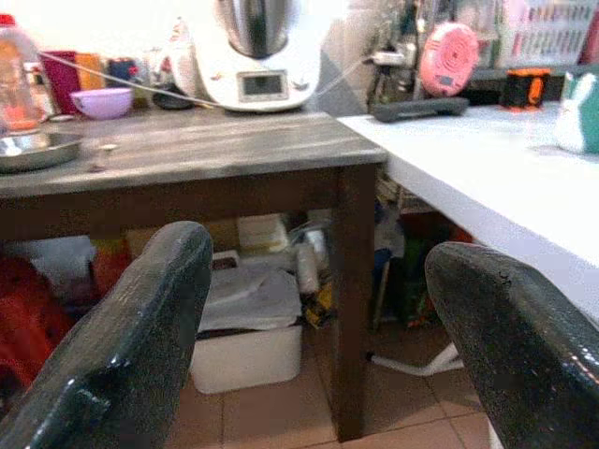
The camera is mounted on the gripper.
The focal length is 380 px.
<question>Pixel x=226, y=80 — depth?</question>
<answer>88.7 centimeters.</answer>
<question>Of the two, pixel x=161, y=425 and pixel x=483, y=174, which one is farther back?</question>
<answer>Pixel x=483, y=174.</answer>
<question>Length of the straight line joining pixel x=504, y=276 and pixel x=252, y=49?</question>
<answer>93.9 centimeters.</answer>
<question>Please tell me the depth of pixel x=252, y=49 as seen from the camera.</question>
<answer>89.7 centimeters.</answer>
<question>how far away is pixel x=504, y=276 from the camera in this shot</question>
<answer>7.6 centimeters.</answer>
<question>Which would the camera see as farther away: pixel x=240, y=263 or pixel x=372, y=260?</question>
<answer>Pixel x=240, y=263.</answer>
